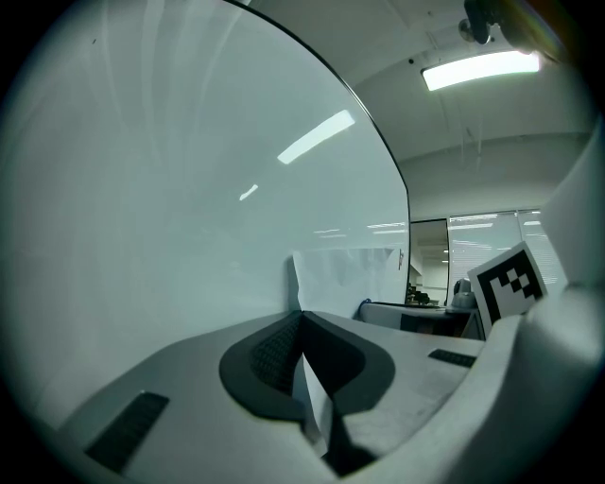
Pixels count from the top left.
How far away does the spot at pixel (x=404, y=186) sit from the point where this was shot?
18.1 inches
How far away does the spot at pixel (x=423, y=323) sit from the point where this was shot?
4.0 inches
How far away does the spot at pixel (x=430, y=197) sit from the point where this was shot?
72.0 inches
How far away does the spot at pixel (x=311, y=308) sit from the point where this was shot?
4.7 inches
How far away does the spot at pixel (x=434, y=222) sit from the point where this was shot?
71.3 inches
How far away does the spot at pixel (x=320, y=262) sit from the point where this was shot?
5.1 inches
